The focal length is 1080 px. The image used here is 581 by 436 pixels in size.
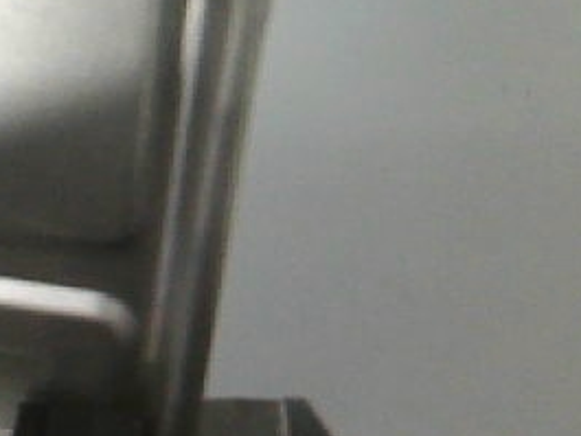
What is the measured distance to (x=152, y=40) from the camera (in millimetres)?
107

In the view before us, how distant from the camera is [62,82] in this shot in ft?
0.353

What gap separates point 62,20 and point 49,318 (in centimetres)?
3.2

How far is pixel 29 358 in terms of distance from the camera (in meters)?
0.115

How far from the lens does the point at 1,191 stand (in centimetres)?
11.2

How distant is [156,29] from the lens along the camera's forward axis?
10.7cm

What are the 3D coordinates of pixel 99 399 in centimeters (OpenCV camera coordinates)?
(-2.0, 1.9, 11.4)

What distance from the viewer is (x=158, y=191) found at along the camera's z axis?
0.111 m

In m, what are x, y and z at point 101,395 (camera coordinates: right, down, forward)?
(-0.020, 0.019, 0.114)

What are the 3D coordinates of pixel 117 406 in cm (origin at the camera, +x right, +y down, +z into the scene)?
(-1.8, 2.0, 11.3)

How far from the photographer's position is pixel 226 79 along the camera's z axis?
0.342ft

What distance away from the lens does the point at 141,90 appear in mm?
108

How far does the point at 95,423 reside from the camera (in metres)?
0.106
